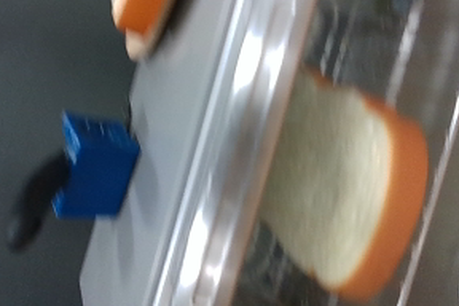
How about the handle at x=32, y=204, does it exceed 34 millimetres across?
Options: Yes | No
No
